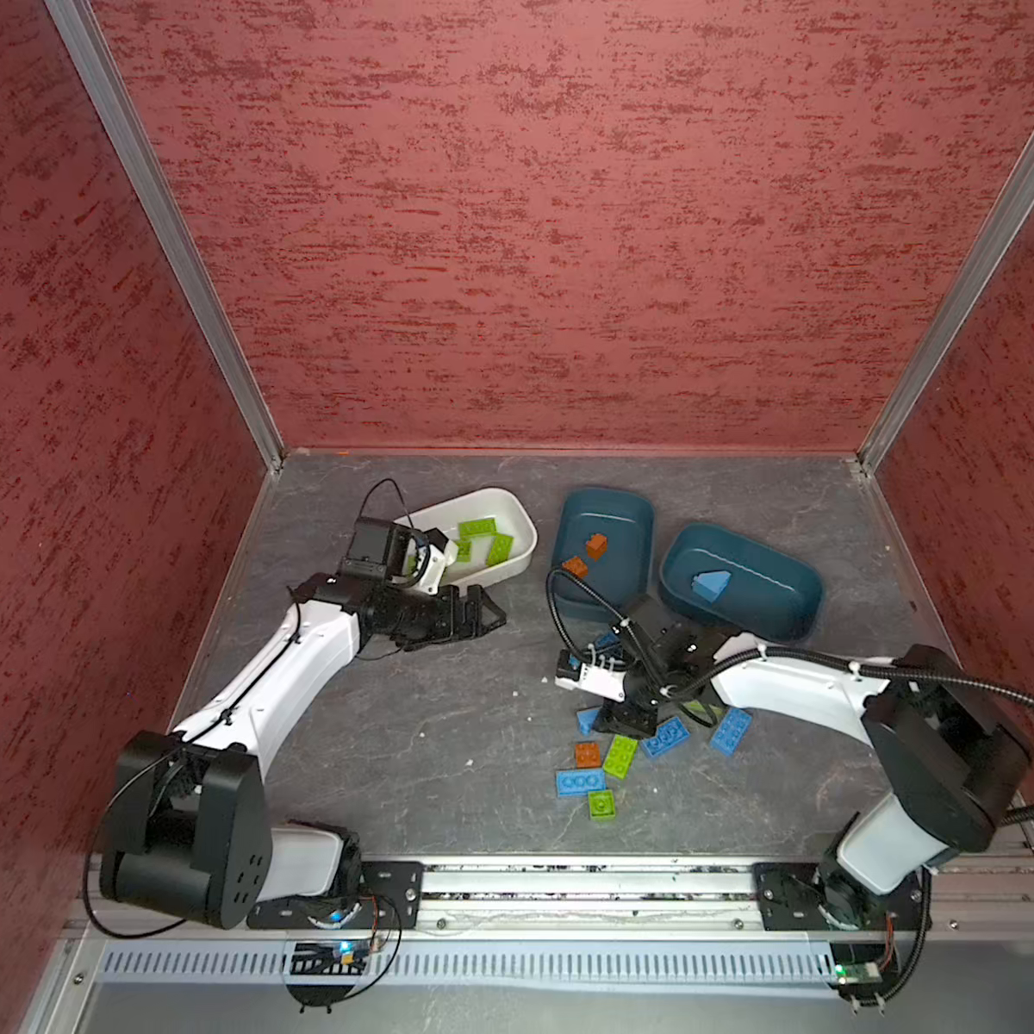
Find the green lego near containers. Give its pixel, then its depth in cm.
(474, 528), 112.4 cm
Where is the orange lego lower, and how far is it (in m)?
(588, 756), 0.850 m
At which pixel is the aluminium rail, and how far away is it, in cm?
(483, 900), 76.1 cm
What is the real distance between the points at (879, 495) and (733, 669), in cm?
83.5
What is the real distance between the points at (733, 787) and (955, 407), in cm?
73.0
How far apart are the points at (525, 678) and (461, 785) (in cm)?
17.6
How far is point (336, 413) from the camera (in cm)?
121.6
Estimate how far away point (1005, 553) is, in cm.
92.2
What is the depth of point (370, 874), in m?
0.762
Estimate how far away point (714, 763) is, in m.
0.865
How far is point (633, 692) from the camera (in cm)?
77.7
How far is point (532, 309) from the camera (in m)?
1.026
